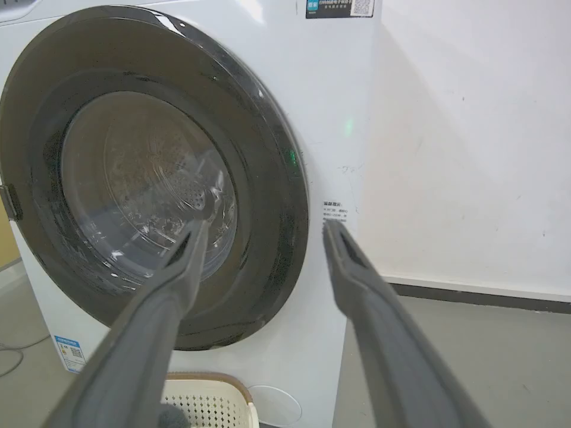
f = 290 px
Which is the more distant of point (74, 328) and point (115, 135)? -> point (74, 328)
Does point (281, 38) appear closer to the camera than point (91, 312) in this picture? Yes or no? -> yes
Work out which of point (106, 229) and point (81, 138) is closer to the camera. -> point (81, 138)
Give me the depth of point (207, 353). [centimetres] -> about 51.1 cm
